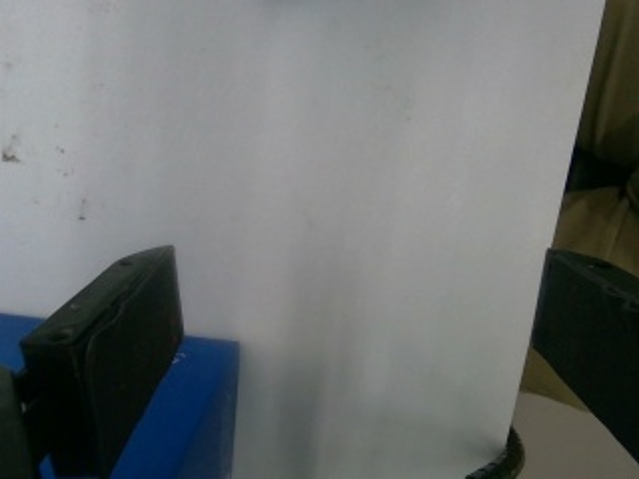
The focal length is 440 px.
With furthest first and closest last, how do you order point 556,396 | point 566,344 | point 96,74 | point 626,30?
1. point 556,396
2. point 626,30
3. point 96,74
4. point 566,344

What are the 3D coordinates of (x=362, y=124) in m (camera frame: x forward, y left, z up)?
(0.198, -0.020, 0.052)

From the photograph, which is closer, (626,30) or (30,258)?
(30,258)

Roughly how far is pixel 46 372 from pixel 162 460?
78 millimetres

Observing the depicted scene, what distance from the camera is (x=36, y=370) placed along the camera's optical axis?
0.197ft

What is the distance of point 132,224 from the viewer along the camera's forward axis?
20.3 cm

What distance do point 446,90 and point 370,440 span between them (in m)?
0.173

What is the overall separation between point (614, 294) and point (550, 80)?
0.156 meters

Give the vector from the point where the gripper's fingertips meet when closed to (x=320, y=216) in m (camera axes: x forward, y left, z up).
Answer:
(0.090, 0.008, 0.018)

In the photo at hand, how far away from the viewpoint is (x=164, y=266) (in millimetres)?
88

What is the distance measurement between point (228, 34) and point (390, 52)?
0.073 metres

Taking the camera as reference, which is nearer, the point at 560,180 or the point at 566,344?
the point at 566,344

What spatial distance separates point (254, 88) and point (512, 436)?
21.4 centimetres

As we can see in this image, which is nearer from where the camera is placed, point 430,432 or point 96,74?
point 96,74

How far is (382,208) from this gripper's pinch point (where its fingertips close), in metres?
0.095

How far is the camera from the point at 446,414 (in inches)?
8.57

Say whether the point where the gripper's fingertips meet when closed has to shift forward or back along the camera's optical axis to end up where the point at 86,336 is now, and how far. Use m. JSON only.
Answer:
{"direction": "back", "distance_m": 0.051}

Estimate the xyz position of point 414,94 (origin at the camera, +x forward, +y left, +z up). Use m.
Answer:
(0.197, -0.043, 0.066)

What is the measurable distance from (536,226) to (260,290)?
5.28 inches

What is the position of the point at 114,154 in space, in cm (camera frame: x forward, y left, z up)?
(19.9, 9.5, 3.9)

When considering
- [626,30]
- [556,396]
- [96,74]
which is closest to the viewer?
[96,74]

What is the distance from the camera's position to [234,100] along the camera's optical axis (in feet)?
0.643

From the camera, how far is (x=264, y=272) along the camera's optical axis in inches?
8.15

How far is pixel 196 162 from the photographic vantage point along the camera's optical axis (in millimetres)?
199

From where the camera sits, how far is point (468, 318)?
0.211 meters

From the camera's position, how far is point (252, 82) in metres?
0.195

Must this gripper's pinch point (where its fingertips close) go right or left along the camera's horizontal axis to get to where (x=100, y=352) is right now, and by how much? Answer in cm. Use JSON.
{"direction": "left", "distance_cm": 4.1}
